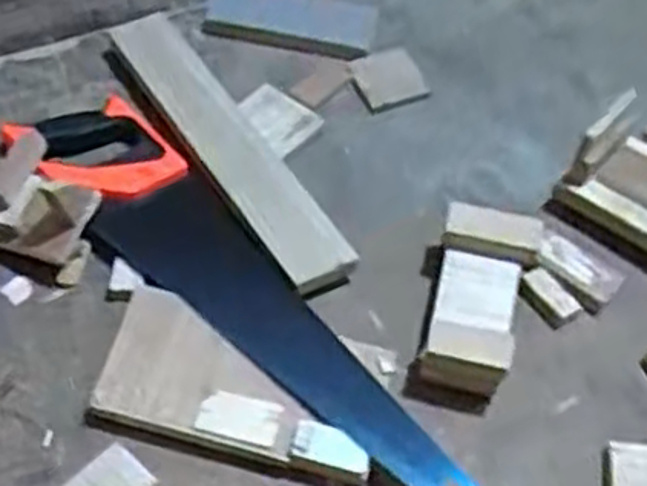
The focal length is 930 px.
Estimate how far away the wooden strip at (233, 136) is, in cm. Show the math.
Opposite edges: (126, 24), (337, 283)
Real size ~ 30.6 cm
Size in the image = sqrt((337 - 126)**2 + (283 - 24)**2) = 334 px
Distance from the camera = focal length * real size / size in the image = 930 * 30.6 / 334 = 85.2 cm
